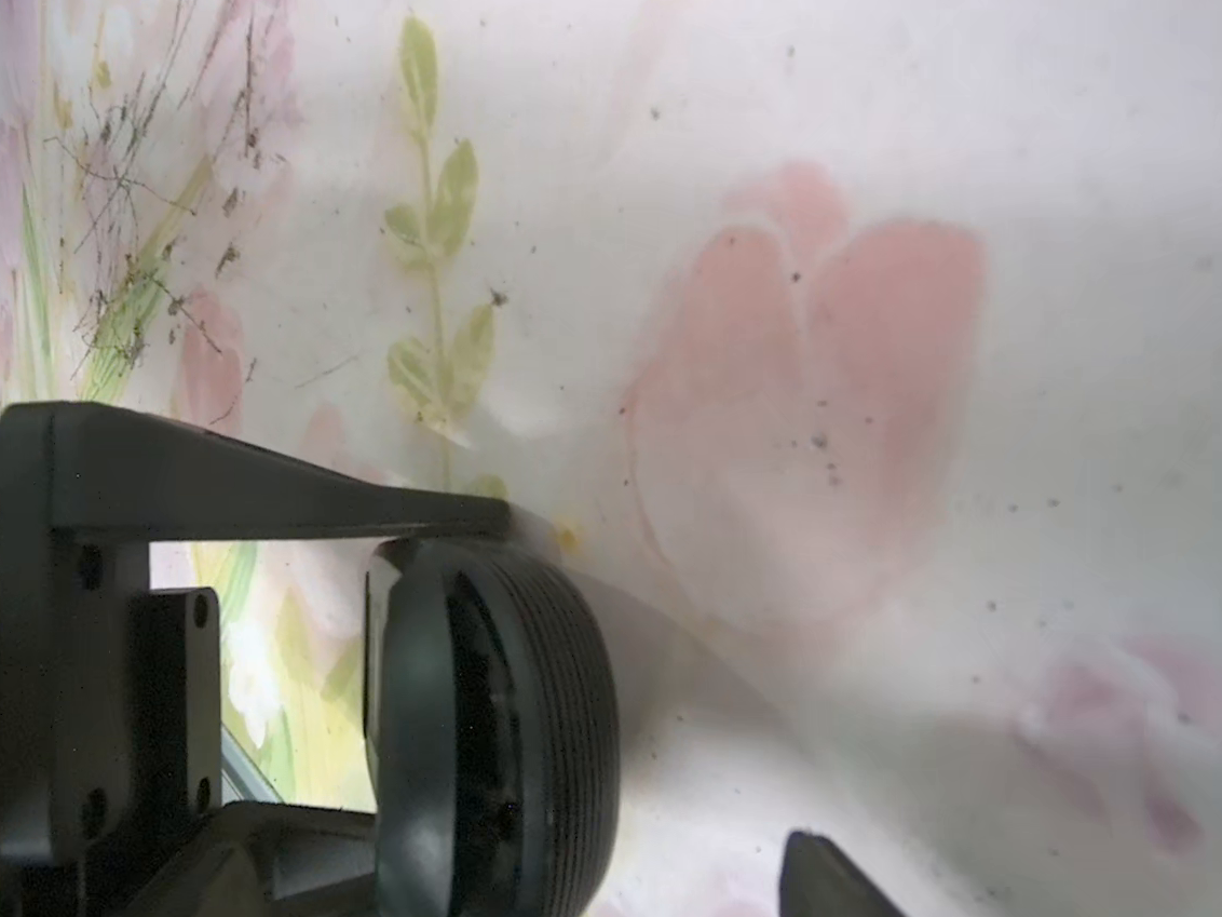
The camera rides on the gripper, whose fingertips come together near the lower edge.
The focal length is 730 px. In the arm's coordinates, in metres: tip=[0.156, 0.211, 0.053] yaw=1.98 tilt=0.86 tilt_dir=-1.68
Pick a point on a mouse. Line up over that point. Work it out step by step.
Mouse: pixel (529, 736)
Going straight down, the gripper lands at: (599, 833)
Error right in the image ≈ -0.004 m
Error up in the image ≈ 0.015 m
Image right, in the arm's axes = (cos(yaw), sin(yaw)) = (cos(1.98), sin(1.98)) = (-0.398, 0.917)
Image up, in the arm's axes = (-sin(yaw), cos(yaw)) = (-0.917, -0.398)
Move = error right × image right + error up × image up = -0.004 × (-0.398, 0.917) + 0.015 × (-0.917, -0.398) = (-0.012, -0.010) m
Goal = tip + move = (0.156, 0.211) + (-0.012, -0.010) = (0.144, 0.201) m
Length of the move = √((-0.012)² + (-0.010)²) = 0.016 m
Lined up already (within 0.02 m)? 0.016 < 0.02, so yes
